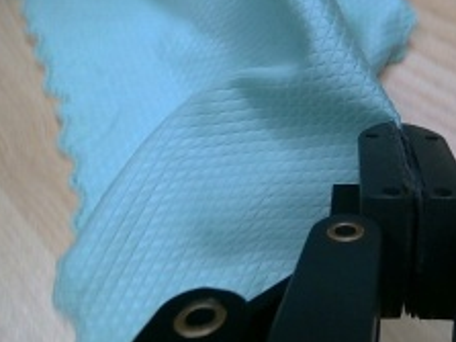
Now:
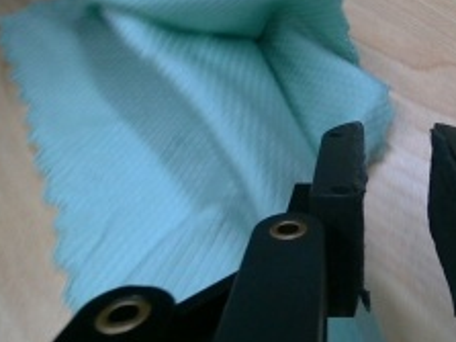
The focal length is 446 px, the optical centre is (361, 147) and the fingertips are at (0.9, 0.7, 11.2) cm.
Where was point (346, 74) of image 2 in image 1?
out of view
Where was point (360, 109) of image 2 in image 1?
[376, 17]
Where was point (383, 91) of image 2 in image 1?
[401, 2]
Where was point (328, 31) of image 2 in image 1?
out of view
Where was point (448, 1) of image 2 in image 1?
out of view
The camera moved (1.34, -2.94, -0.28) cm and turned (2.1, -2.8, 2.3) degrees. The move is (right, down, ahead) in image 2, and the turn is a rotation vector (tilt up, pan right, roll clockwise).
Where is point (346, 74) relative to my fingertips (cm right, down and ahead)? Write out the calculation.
Same point in image 1: out of view, so can't triangulate
Estimated depth ≈ 17.2 cm
Right of the camera = (x - centre x) × depth / focal length = (346 - 361) × 17.2 / 446 = -0.6 cm
Down from the camera = (y - centre y) × depth / focal length = (74 - 147) × 17.2 / 446 = -2.8 cm
From the fingertips = (right, down, depth) - fingertips = (-0.6, -2.8, 17.2) - (0.9, 0.7, 11.2) = (-1.5, -3.5, 6.0) cm
Would the fingertips close on that exact spot? no
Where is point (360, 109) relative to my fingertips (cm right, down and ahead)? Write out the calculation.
Same point in image 1: (376, 17)
Lens distortion: small
Corrected for the turn = (376, 17) rotated by (-2.1, 2.8, -2.3) degrees = (393, 33)
Disparity in y = 33 - 109 = -76 px
Pixels from centre = 33 - 147 = -114 px
Depth = (focal length × move down - pixels from centre × move ahead) / disparity = (446 × (-2.94) - (-114) × (-0.28)) / (-76) = (-1311.24 - 31.92) / (-76) = -1343.16 / (-76) = 17.7 cm
Right of the camera = (x - centre x) × depth / focal length = (360 - 361) × 17.7 / 446 = 0.0 cm
Down from the camera = (y - centre y) × depth / focal length = (109 - 147) × 17.7 / 446 = -1.5 cm
From the fingertips = (right, down, depth) - fingertips = (0.0, -1.5, 17.7) - (0.9, 0.7, 11.2) = (-0.9, -2.2, 6.5) cm
Would the fingertips close on that exact spot? no
